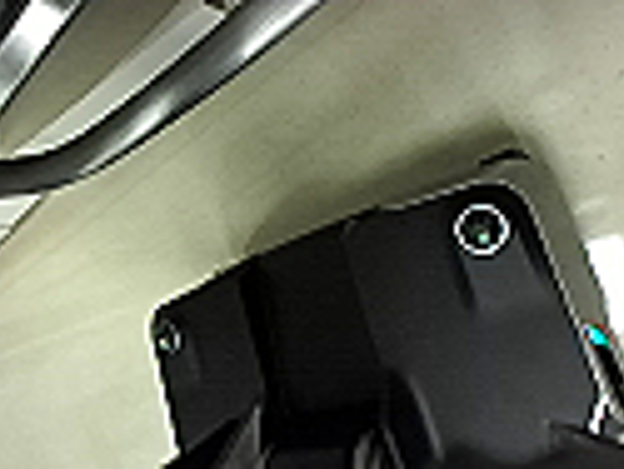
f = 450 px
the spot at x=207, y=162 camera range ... 106.0 cm
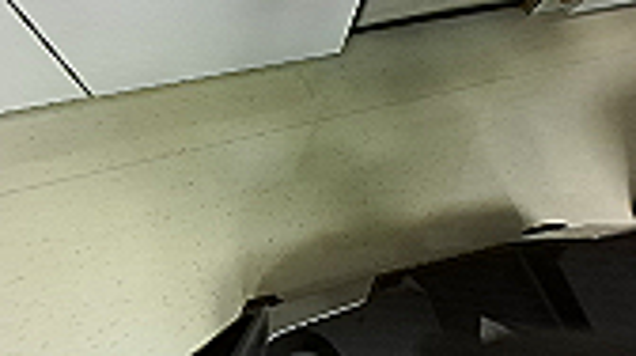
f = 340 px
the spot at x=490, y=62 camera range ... 92.4 cm
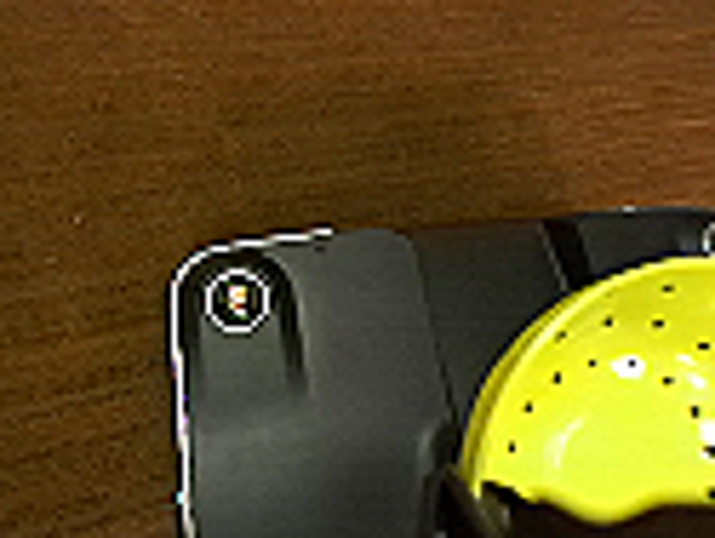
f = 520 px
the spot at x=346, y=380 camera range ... 45.8 cm
